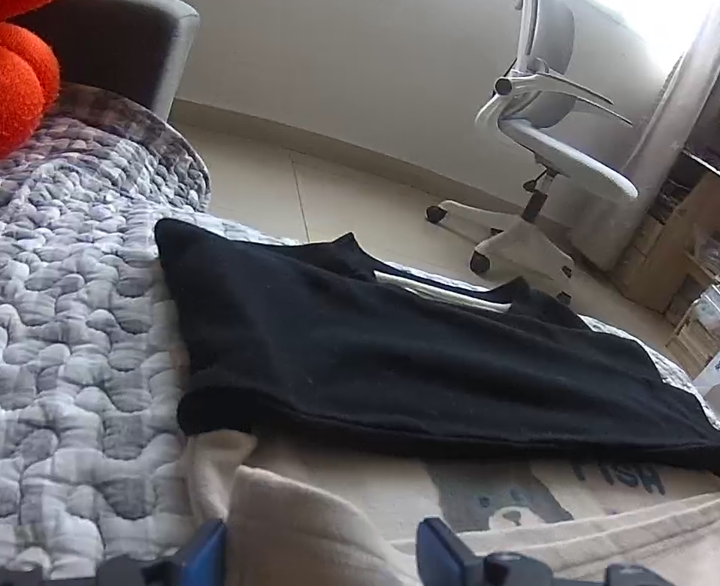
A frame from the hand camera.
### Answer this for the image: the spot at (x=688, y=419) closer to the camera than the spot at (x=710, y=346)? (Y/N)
Y

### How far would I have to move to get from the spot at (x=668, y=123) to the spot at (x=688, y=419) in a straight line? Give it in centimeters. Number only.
213.9

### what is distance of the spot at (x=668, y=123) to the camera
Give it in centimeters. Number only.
202.9

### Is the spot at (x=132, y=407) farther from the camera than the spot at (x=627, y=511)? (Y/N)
N

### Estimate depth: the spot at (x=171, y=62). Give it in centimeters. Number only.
53.1

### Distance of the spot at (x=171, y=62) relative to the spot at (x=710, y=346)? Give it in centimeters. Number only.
197.3

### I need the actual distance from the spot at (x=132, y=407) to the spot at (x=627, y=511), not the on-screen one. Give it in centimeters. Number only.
25.0

